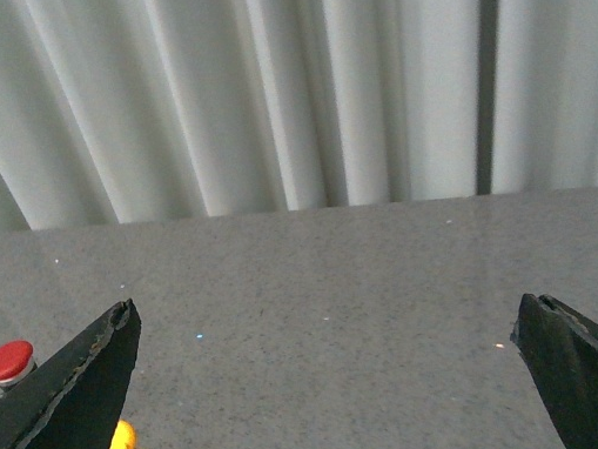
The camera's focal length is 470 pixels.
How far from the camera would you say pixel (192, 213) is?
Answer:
72 centimetres.
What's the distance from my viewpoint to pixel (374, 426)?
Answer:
36 centimetres.
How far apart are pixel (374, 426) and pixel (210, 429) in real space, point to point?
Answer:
13 centimetres.
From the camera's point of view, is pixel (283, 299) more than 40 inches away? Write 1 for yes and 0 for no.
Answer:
0
